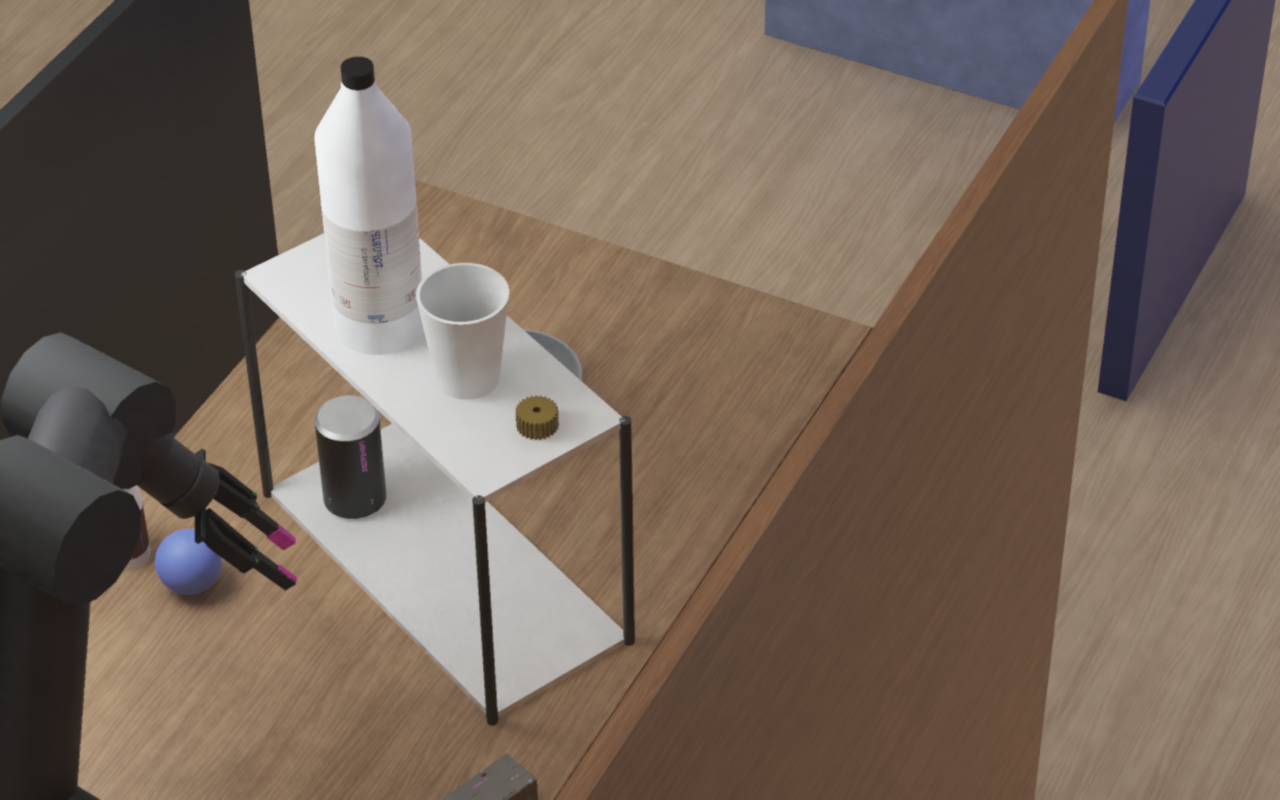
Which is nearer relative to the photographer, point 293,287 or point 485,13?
point 293,287

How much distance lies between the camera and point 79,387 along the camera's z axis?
283.6cm

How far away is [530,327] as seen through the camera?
3519mm

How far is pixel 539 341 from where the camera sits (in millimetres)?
3426

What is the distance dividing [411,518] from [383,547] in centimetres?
4.9

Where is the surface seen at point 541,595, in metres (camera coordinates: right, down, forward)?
(-0.099, 0.197, 3.212)

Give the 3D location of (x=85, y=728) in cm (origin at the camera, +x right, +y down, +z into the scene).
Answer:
(-54.1, 32.0, 310.0)

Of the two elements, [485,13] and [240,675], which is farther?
[485,13]

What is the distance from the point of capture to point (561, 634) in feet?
10.410

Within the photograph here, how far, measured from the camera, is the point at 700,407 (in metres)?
3.423

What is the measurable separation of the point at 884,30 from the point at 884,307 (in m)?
0.576

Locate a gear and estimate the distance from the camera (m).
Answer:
(537,417), 2.941 m

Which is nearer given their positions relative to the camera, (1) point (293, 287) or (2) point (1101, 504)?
(1) point (293, 287)

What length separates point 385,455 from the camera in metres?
3.362

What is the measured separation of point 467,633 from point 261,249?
0.872 meters

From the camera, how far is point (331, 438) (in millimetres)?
3211

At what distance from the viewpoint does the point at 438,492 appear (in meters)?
3.321

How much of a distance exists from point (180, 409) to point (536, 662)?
84.9cm

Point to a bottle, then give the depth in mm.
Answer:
[369,215], 2917 mm
